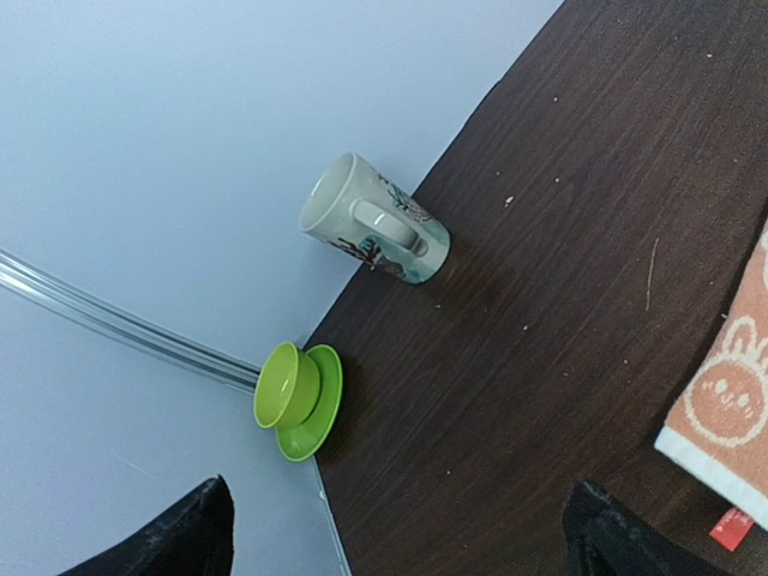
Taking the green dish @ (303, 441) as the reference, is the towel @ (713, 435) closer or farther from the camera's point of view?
closer
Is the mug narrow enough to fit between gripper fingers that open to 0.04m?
no
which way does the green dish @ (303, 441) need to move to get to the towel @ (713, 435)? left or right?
right
